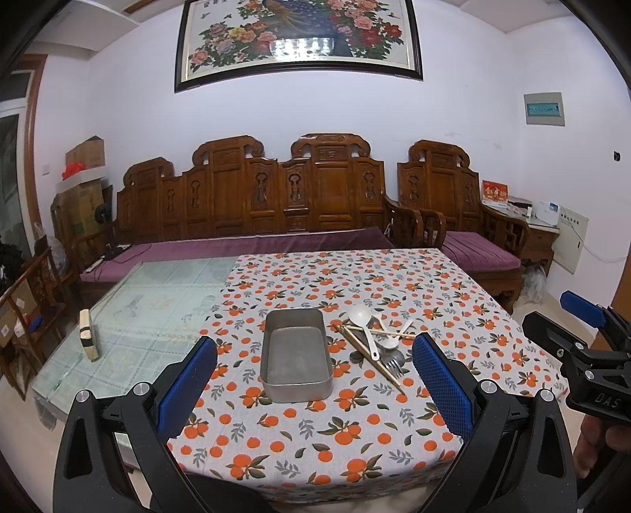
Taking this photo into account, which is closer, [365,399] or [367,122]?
[365,399]

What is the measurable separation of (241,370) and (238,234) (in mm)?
1259

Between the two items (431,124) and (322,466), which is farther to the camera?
(431,124)

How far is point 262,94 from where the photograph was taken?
4.305 ft

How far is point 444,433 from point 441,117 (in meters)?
1.900

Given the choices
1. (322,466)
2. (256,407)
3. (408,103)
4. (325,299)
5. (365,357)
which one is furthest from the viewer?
(408,103)

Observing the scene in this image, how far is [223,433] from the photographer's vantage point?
306 millimetres

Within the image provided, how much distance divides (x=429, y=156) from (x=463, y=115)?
52.8 cm

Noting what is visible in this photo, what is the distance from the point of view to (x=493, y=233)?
137.0 centimetres

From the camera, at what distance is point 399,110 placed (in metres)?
1.363

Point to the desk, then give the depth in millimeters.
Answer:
(316,434), 315 millimeters

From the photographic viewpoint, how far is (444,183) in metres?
1.501

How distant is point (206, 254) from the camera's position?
127.6 centimetres

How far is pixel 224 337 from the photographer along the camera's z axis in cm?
52.2

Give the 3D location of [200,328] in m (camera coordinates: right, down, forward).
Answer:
(-0.291, 0.152, 0.556)

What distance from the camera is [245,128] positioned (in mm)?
1405

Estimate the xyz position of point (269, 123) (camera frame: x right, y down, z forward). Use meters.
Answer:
(-0.306, -0.972, 1.402)

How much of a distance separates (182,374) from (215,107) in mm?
1830
